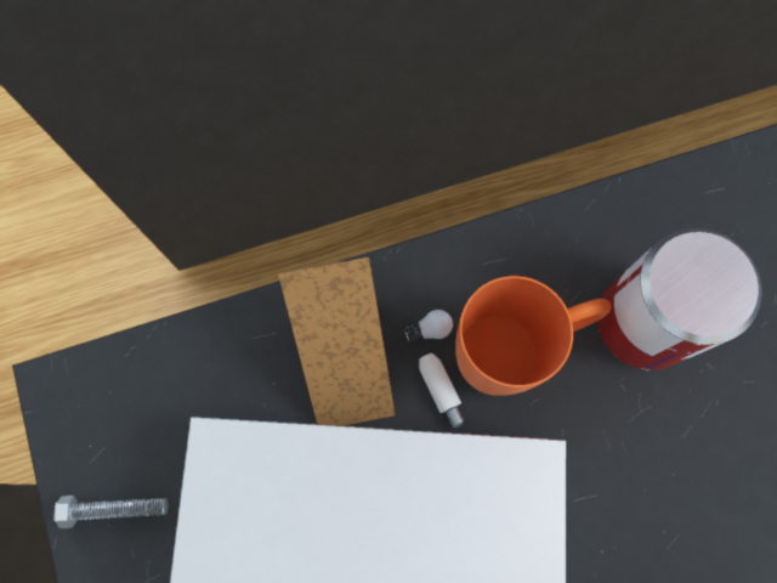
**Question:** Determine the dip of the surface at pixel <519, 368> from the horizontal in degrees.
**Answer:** 0 degrees

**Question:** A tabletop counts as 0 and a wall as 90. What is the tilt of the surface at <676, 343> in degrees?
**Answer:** 89 degrees

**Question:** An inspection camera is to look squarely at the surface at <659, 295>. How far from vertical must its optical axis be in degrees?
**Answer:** 1 degree

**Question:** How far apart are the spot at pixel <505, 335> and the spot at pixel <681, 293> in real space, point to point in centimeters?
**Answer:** 14 centimetres

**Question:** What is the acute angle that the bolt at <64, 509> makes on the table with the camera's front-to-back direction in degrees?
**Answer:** 87 degrees

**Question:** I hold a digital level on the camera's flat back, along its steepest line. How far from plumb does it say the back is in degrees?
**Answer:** 75 degrees

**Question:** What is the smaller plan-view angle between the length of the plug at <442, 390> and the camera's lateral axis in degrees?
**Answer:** 65 degrees

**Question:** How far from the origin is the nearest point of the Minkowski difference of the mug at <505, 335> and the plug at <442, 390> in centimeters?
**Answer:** 1 centimetre

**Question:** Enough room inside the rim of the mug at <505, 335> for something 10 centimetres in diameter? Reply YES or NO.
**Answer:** NO

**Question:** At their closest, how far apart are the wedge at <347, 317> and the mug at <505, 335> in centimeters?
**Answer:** 5 centimetres

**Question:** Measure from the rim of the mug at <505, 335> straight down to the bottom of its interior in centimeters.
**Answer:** 9 centimetres

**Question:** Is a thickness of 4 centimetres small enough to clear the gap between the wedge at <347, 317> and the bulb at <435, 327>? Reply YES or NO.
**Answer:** NO

